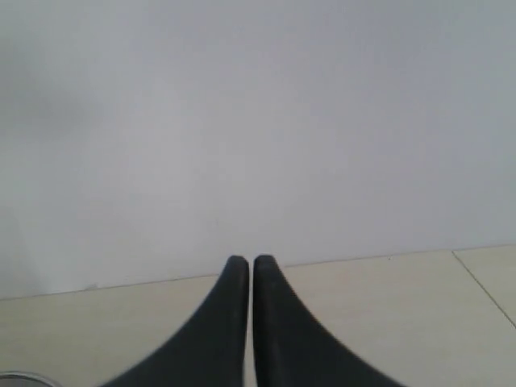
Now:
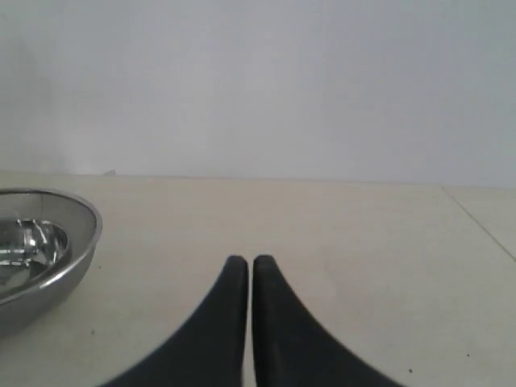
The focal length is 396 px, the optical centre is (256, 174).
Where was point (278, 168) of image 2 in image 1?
[283, 259]
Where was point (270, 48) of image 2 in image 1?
[258, 148]
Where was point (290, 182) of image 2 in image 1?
[298, 271]
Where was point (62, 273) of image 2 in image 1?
out of view
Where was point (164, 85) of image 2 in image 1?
[147, 199]
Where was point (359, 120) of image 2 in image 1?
[365, 203]
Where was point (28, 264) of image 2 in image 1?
out of view
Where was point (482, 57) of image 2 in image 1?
[494, 126]
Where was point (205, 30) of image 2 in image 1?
[183, 140]
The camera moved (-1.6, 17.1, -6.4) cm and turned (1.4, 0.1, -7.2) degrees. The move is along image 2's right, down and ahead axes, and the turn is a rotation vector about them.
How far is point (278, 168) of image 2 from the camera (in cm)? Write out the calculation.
Match in image 1: (283, 259)
Lens distortion: small
Without the rotation = (283, 259) rotated by (-1.4, -0.1, 7.2) degrees = (271, 272)
Parallax in y = 272 - 168 = 104 px
Pixels from centre = 272 - 174 = 98 px
Depth = (focal length * move down - pixels from centre * move ahead) / parallax = (396 * 17.1 - 98 * (-6.4)) / 104 = (6771.6 - (-627.2)) / 104 = 7398.8 / 104 = 71.1 cm
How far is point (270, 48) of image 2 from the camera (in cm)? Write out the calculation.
Match in image 1: (258, 148)
Lens distortion: small
Without the rotation = (258, 148) rotated by (-1.4, -0.1, 7.2) degrees = (260, 158)
Parallax in y = 158 - 48 = 110 px
Pixels from centre = 158 - 174 = -16 px
Depth = (focal length * move down - pixels from centre * move ahead) / parallax = (396 * 17.1 - (-16) * (-6.4)) / 110 = (6771.6 - 102.4) / 110 = 6669.2 / 110 = 60.6 cm
